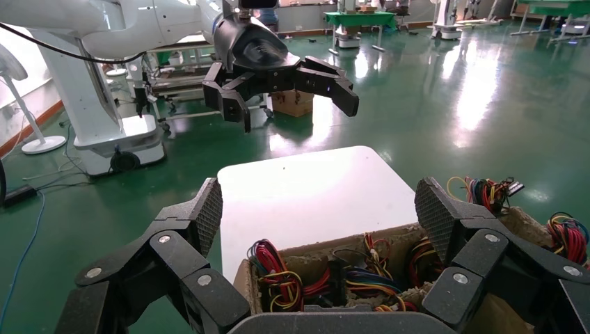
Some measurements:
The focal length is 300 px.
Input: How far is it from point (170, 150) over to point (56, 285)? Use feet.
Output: ~4.5 ft.
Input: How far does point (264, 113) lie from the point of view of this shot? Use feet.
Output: ~10.6 ft.
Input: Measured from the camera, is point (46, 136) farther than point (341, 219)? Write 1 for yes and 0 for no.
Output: 1
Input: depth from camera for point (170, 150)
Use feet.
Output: ~8.7 ft.
